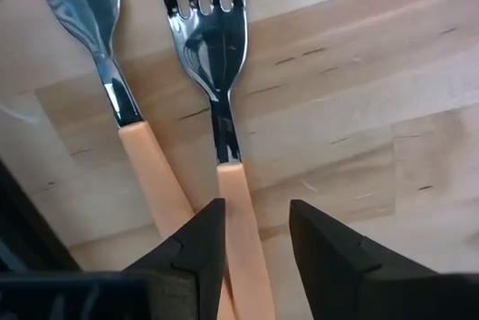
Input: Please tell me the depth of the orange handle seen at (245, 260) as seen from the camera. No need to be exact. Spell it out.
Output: Twelve centimetres
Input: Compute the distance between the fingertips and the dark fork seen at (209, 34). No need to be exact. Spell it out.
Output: Six centimetres
